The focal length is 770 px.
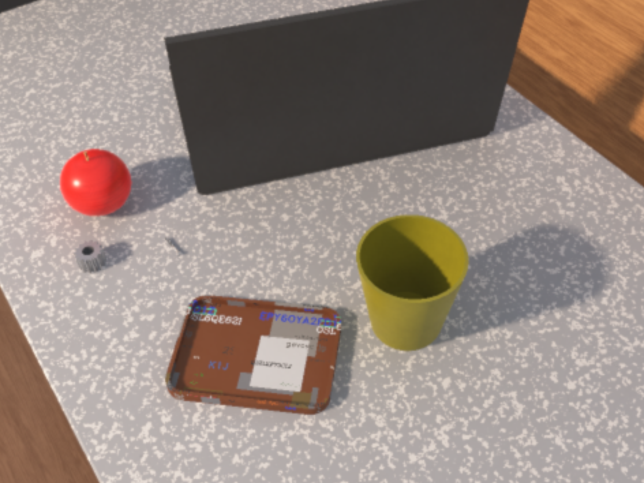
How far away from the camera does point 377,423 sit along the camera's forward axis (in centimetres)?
62.8

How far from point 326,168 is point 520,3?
0.25 meters

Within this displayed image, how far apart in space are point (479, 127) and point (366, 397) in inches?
13.18

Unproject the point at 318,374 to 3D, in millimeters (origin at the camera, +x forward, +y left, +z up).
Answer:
(655, 3, -112)

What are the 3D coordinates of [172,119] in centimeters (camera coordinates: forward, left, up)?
(87.2, 16.8, 13.7)

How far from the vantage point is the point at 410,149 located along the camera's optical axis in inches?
32.34

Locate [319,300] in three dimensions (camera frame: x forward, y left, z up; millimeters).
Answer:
(707, 2, -54)

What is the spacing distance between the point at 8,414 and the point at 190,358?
3.468ft

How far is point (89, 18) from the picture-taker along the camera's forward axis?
1003mm

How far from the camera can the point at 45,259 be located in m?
0.75

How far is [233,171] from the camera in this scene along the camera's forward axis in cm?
77.3

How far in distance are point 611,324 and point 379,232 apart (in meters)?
0.23

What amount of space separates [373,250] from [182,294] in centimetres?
18.8

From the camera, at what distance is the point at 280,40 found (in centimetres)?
64.8

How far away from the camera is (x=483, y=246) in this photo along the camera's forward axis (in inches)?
29.24

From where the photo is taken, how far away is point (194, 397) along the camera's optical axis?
0.64 metres

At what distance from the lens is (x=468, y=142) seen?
836mm
